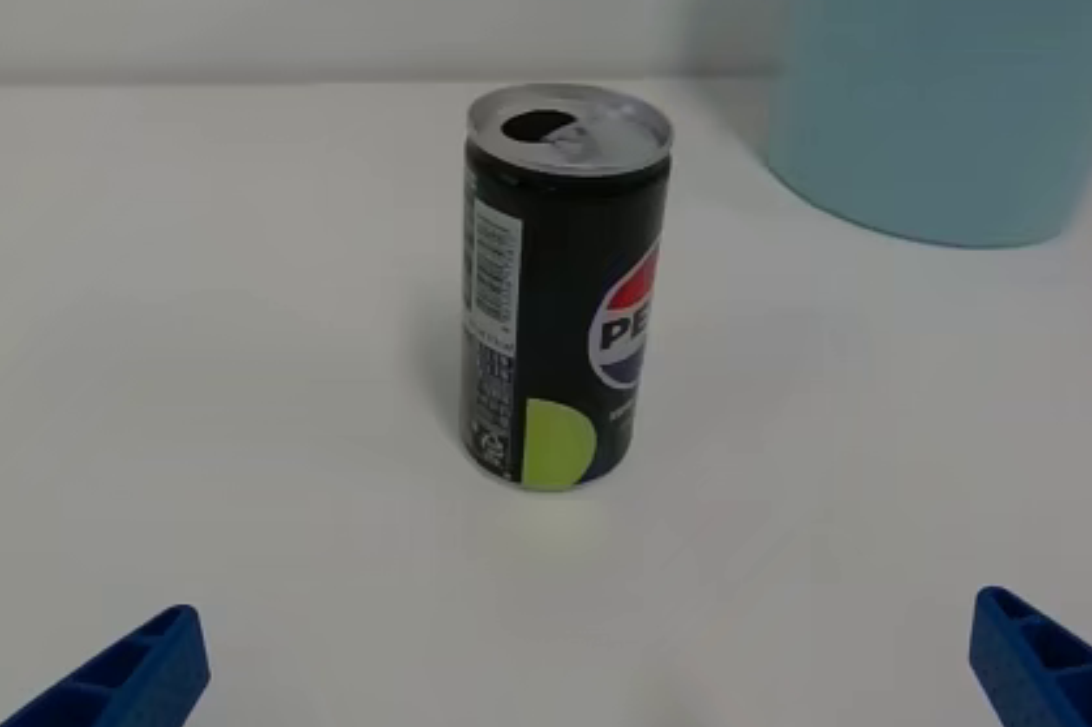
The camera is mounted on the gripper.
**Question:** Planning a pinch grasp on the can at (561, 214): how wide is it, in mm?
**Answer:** Roughly 49 mm.

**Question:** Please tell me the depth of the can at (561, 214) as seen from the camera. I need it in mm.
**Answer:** Roughly 245 mm from the viewpoint.

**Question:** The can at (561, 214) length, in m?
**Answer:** close to 0.113 m

